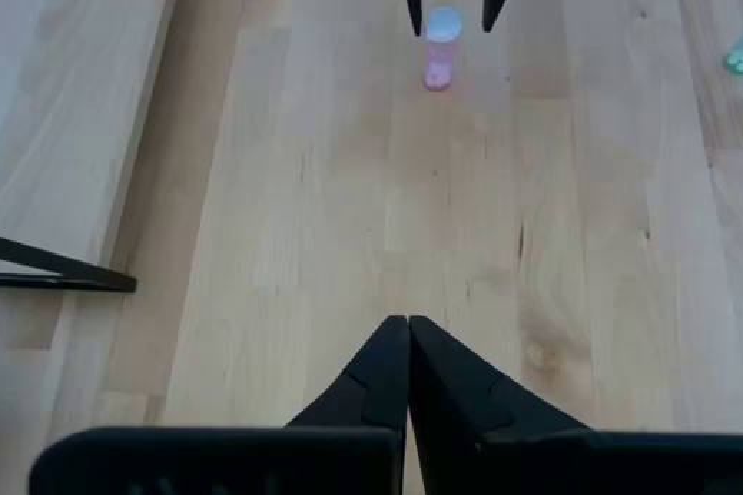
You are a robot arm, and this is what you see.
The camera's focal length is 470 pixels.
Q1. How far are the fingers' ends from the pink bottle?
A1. about 28.4 centimetres

